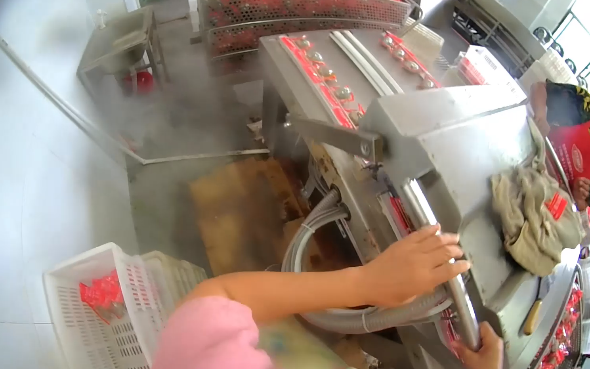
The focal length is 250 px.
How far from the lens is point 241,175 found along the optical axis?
135.9 cm

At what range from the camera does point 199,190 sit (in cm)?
130.9

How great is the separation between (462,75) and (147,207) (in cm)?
215.0

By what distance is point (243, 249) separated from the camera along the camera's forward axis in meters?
1.257

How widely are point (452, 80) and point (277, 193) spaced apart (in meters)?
1.314

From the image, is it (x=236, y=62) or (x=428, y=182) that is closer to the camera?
(x=428, y=182)

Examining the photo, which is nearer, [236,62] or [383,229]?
[383,229]

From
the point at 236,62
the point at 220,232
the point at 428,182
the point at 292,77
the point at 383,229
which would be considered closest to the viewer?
the point at 428,182

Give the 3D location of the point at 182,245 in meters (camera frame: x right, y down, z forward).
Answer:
(-0.642, 0.337, 1.253)

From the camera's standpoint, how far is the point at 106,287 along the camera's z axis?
0.524 m

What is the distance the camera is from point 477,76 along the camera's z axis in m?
1.151

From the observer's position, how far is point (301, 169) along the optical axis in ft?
4.045

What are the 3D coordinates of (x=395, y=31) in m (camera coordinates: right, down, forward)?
(0.589, -0.926, 1.163)

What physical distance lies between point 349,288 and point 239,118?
1.398 metres

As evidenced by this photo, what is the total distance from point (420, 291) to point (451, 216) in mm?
148

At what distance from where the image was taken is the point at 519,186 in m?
0.310

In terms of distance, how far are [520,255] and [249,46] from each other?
121.4 cm

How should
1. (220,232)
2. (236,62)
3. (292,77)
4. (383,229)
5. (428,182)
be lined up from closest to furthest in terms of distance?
(428,182) < (383,229) < (292,77) < (236,62) < (220,232)

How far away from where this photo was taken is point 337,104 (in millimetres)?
687

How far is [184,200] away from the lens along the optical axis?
1.289m

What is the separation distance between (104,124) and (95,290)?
37.53 inches

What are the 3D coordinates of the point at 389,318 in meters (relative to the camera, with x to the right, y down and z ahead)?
(0.152, 0.215, 0.328)
